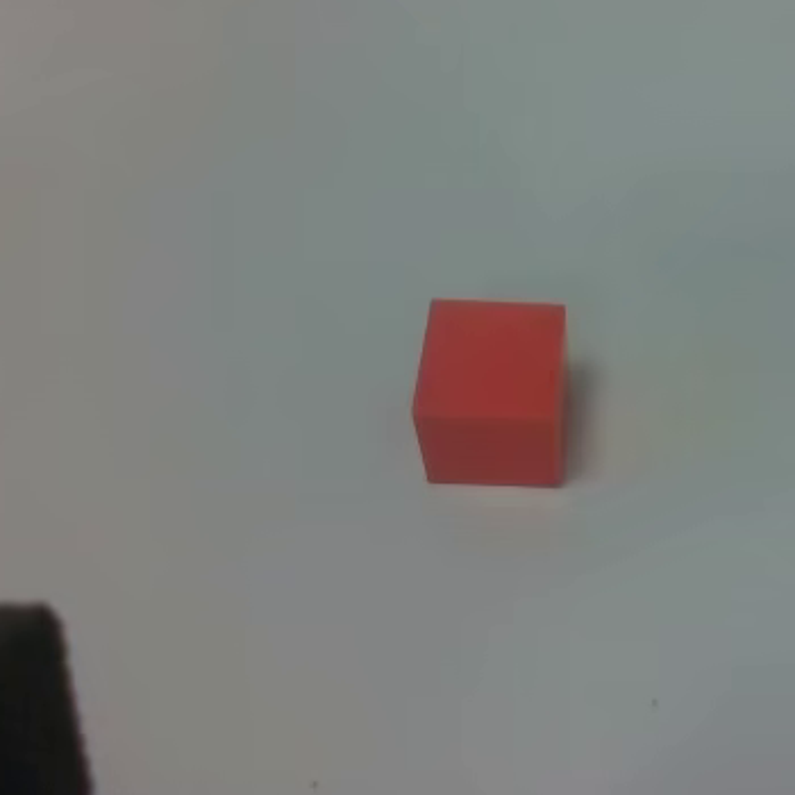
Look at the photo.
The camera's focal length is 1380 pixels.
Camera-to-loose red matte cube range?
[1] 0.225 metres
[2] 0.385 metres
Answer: 2
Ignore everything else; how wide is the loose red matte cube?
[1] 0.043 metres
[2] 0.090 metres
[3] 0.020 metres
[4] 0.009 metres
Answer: 1
